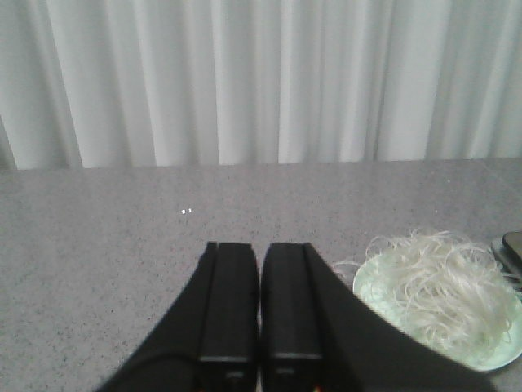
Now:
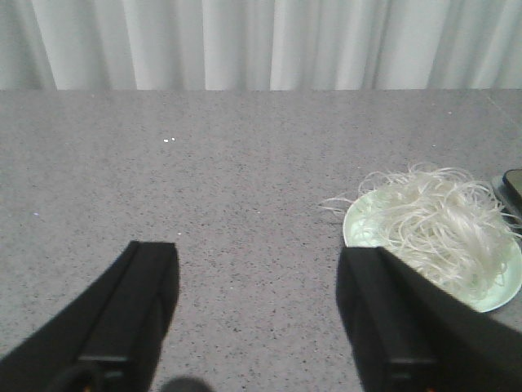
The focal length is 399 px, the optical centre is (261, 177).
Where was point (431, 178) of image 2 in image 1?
[430, 241]
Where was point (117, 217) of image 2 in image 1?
[139, 284]
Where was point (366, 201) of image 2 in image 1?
[373, 264]
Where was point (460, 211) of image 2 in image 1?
[460, 272]
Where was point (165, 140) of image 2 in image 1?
[183, 211]
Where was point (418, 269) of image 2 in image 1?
[427, 327]
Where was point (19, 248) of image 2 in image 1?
[47, 315]
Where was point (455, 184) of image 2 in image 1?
[453, 246]
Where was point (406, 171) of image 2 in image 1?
[408, 235]
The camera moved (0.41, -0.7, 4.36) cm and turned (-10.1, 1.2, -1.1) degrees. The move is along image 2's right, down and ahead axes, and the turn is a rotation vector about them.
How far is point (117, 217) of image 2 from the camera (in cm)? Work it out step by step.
Same point in image 1: (139, 284)
Lens distortion: small
Without the rotation = (139, 284) rotated by (10.1, -1.2, 1.1) degrees = (132, 209)
Parallax in x = 132 - 117 = 15 px
Pixels from centre = 132 - 261 = -129 px
Depth = (focal length * move right - pixels from centre * move ahead) / parallax = (399 * 0.41 - (-129) * 4.36) / 15 = (163.59 - (-562.44)) / 15 = 726.03 / 15 = 48.4 cm
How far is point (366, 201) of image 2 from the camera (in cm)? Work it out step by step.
Same point in image 1: (373, 264)
Lens distortion: small
Without the rotation = (373, 264) rotated by (10.1, -1.2, 1.1) degrees = (361, 194)
Parallax in y = 194 - 201 = -7 px, too small to triangulate
Depth by eye: about 49.0 cm
